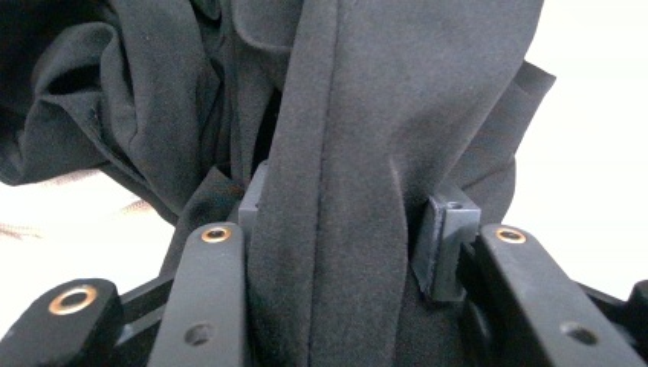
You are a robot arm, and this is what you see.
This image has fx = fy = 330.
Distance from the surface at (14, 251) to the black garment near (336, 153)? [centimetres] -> It's about 12.5 centimetres.
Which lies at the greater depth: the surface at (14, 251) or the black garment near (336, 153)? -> It's the surface at (14, 251).
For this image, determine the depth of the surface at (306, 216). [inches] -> I'd say 2.5 inches.
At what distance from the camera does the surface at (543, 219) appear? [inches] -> 6.6 inches, roughly.
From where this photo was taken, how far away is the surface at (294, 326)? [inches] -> Its depth is about 2.5 inches.
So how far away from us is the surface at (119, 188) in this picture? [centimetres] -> Roughly 12.9 centimetres.
